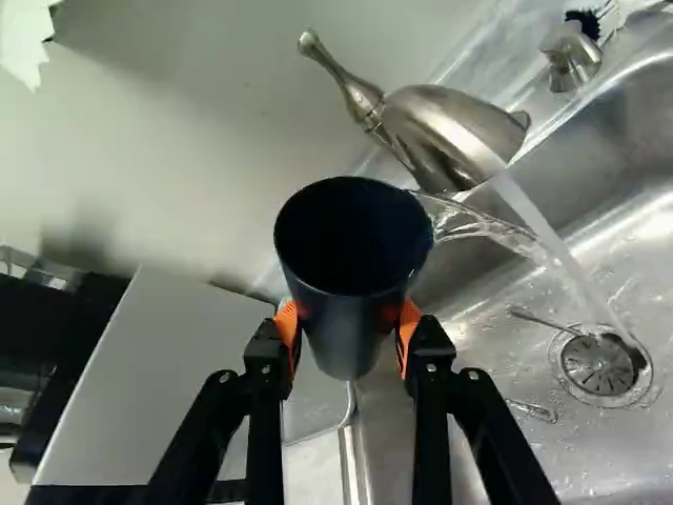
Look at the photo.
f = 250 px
further back: point <614, 461> or point <465, 477>: point <465, 477>
the metal faucet at <452, 138> depth value: 14.8 cm
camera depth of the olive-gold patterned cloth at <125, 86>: not in this picture
